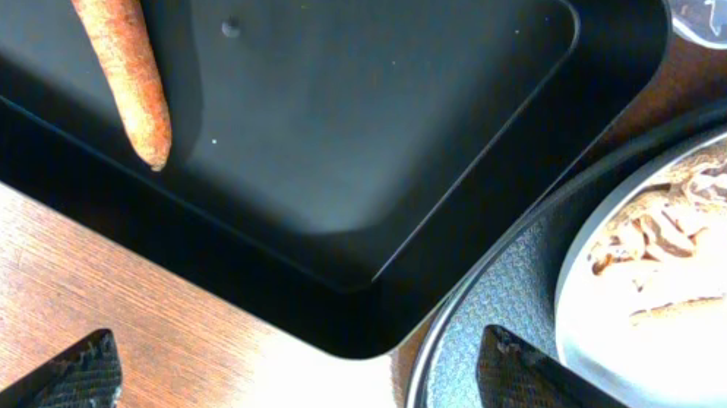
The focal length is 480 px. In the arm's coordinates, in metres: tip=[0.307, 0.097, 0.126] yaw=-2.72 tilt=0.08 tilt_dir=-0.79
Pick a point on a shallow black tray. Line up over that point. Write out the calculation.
Shallow black tray: at (316, 111)
Where the gripper would land: (309, 150)
Offset right in the picture ≈ 0.003 m
Offset up in the picture ≈ 0.018 m
Picture right, in the arm's axes = (cos(yaw), sin(yaw)) = (cos(-2.72), sin(-2.72)) = (-0.912, -0.409)
Picture up, in the arm's axes = (-sin(yaw), cos(yaw)) = (0.409, -0.912)
Move = offset right · picture right + offset up · picture up = 0.003 · (-0.912, -0.409) + 0.018 · (0.409, -0.912) = (0.005, -0.018) m
Target = tip + move = (0.307, 0.097) + (0.005, -0.018) = (0.312, 0.079) m
Length of the move = √(0.005² + (-0.018)²) = 0.019 m
Lined up before the move (within 0.02 m)? 0.019 < 0.02, so yes
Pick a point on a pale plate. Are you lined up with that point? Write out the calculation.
Pale plate: at (711, 345)
Where the gripper would land: (309, 150)
Offset right in the picture ≈ 0.221 m
Offset up in the picture ≈ -0.107 m
Picture right, in the arm's axes = (cos(yaw), sin(yaw)) = (cos(-2.72), sin(-2.72)) = (-0.912, -0.409)
Picture up, in the arm's axes = (-sin(yaw), cos(yaw)) = (0.409, -0.912)
Move = offset right · picture right + offset up · picture up = 0.221 · (-0.912, -0.409) + (-0.107) · (0.409, -0.912) = (-0.245, 0.007) m
Target = tip + move = (0.307, 0.097) + (-0.245, 0.007) = (0.062, 0.104) m
Length of the move = √((-0.245)² + 0.007²) = 0.245 m
Lined up (within 0.02 m)? 0.245 ≥ 0.02, so no
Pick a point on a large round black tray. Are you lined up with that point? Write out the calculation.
Large round black tray: at (451, 397)
Where the gripper would land: (309, 150)
Offset right in the picture ≈ 0.084 m
Offset up in the picture ≈ -0.146 m
Picture right, in the arm's axes = (cos(yaw), sin(yaw)) = (cos(-2.72), sin(-2.72)) = (-0.912, -0.409)
Picture up, in the arm's axes = (-sin(yaw), cos(yaw)) = (0.409, -0.912)
Move = offset right · picture right + offset up · picture up = 0.084 · (-0.912, -0.409) + (-0.146) · (0.409, -0.912) = (-0.136, 0.099) m
Target = tip + move = (0.307, 0.097) + (-0.136, 0.099) = (0.171, 0.196) m
Length of the move = √((-0.136)² + 0.099²) = 0.168 m
Lined up (within 0.02 m)? 0.168 ≥ 0.02, so no
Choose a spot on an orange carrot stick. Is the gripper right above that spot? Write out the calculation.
Orange carrot stick: at (111, 40)
Where the gripper would land: (309, 150)
Offset right in the picture ≈ -0.075 m
Offset up in the picture ≈ 0.051 m
Picture right, in the arm's axes = (cos(yaw), sin(yaw)) = (cos(-2.72), sin(-2.72)) = (-0.912, -0.409)
Picture up, in the arm's axes = (-sin(yaw), cos(yaw)) = (0.409, -0.912)
Move = offset right · picture right + offset up · picture up = -0.075 · (-0.912, -0.409) + 0.051 · (0.409, -0.912) = (0.089, -0.016) m
Target = tip + move = (0.307, 0.097) + (0.089, -0.016) = (0.396, 0.081) m
Length of the move = √(0.089² + (-0.016)²) = 0.090 m
Lined up (within 0.02 m)? 0.090 ≥ 0.02, so no
